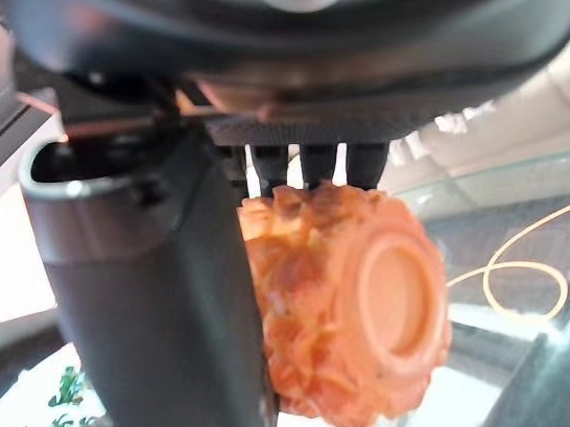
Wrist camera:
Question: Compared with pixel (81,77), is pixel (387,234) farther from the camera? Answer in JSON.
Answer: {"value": true}

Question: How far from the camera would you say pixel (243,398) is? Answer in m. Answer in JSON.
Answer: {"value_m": 0.066}

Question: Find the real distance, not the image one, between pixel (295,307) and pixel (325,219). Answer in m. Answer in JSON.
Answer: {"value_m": 0.026}

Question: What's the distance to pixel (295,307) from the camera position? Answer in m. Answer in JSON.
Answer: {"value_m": 0.081}

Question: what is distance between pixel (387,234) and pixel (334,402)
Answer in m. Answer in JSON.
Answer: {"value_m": 0.048}

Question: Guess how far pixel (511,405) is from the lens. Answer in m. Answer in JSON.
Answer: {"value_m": 0.210}

